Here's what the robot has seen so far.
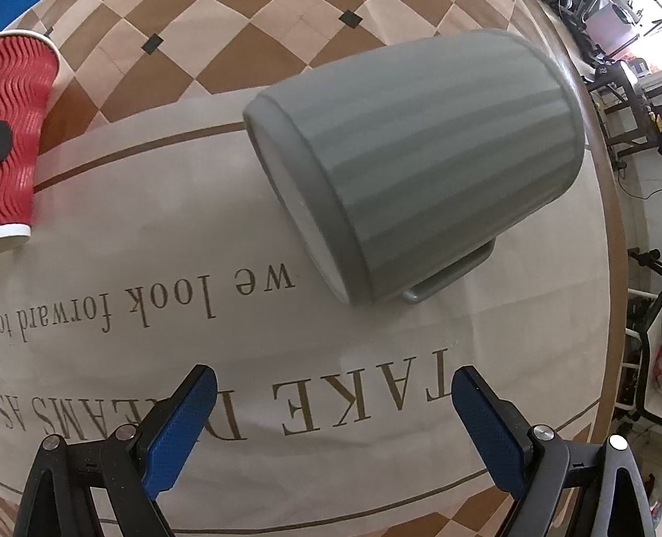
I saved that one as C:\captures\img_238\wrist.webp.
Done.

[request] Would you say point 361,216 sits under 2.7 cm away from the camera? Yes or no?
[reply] No
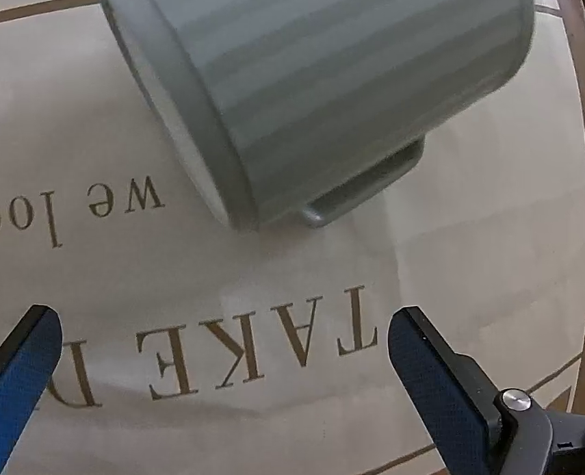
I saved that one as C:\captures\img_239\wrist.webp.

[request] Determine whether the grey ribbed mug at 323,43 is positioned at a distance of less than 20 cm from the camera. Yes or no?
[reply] Yes
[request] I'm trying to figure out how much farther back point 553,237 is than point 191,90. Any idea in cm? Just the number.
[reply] 14.8
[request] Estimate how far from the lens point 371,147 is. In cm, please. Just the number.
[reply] 9.4
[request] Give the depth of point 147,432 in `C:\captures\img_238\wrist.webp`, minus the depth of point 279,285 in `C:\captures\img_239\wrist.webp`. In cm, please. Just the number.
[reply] -9.6
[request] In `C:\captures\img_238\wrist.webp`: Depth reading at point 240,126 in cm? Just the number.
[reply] 13.1
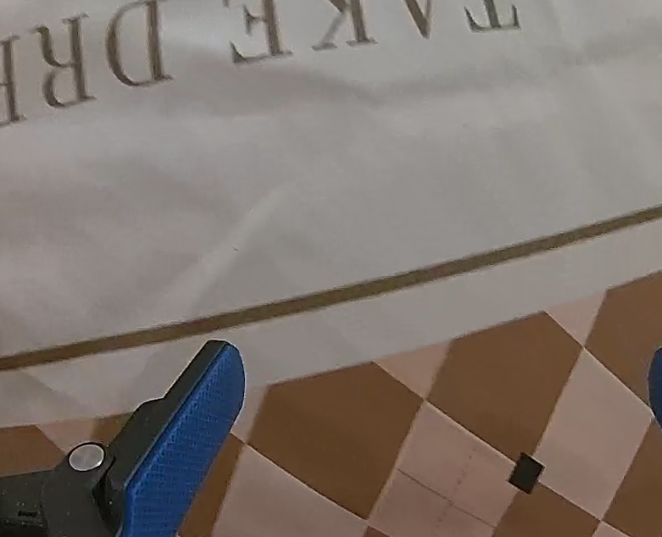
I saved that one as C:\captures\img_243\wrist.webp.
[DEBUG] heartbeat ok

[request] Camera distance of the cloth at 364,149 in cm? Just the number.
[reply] 15.8
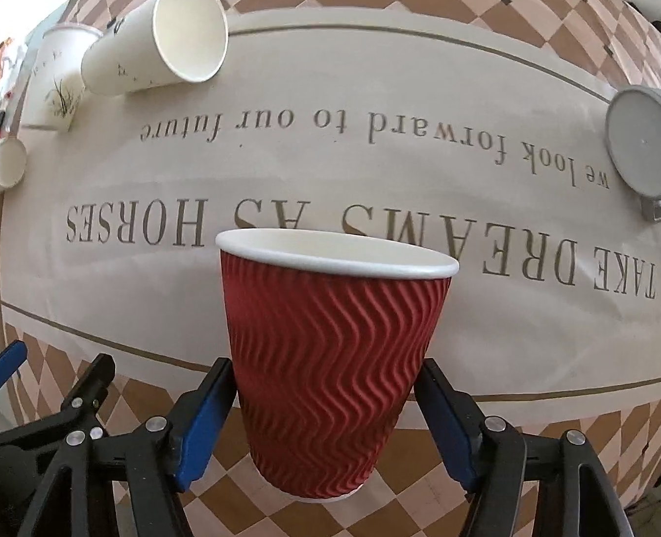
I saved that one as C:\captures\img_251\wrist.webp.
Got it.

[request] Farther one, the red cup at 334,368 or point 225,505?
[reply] point 225,505
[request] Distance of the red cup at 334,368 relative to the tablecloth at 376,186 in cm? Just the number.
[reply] 10.8
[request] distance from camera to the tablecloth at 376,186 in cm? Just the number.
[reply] 15.7
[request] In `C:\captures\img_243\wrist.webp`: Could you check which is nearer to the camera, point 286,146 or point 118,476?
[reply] point 118,476
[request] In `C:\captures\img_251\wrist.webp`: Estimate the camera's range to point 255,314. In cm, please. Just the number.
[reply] 8.2
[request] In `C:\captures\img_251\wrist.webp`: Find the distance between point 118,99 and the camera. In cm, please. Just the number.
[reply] 16.9
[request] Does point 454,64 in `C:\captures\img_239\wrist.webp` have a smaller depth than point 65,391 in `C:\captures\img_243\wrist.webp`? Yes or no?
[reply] Yes
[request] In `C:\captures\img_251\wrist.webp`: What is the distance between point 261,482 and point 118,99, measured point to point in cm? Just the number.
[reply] 31.3
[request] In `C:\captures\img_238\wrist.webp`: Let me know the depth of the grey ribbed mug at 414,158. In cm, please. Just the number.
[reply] 6.0
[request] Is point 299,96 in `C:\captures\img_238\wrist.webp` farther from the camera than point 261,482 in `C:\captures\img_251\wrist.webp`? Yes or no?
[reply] No
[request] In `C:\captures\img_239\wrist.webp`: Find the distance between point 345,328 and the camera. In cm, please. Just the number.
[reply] 17.2
